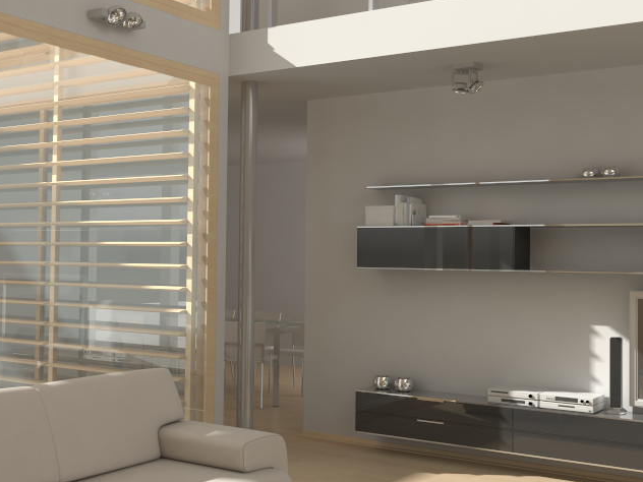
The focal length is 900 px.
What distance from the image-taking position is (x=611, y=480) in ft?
19.5

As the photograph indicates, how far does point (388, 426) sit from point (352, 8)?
322cm

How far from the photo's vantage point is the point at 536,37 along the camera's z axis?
17.1 feet

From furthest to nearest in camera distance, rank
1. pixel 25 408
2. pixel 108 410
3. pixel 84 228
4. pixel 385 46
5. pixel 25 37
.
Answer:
1. pixel 385 46
2. pixel 84 228
3. pixel 25 37
4. pixel 108 410
5. pixel 25 408

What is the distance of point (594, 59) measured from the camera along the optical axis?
19.0 ft

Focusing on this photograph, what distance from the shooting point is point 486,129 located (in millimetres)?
6480

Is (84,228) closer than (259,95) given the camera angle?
Yes

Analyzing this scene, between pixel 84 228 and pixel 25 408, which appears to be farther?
pixel 84 228

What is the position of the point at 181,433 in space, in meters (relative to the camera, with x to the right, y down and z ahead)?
(-0.68, 0.93, 4.36)

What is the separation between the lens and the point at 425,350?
22.0 ft

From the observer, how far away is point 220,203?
247 inches

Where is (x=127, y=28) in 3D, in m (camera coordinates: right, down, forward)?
(-1.17, -1.28, 5.40)

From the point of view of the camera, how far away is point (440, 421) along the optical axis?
6295 mm

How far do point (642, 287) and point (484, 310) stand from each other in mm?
1081

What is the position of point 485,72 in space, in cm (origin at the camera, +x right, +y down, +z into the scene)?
(112, -115, 619)

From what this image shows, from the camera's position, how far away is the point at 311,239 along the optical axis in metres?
7.25

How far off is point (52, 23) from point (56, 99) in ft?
1.38

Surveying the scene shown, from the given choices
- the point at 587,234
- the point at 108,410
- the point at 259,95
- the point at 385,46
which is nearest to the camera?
the point at 108,410

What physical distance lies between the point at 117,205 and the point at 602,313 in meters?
3.21

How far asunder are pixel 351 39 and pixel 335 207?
1.69 m

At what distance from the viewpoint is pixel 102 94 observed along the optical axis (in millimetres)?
5315

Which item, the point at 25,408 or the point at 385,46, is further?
the point at 385,46

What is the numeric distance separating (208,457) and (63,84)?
2274mm
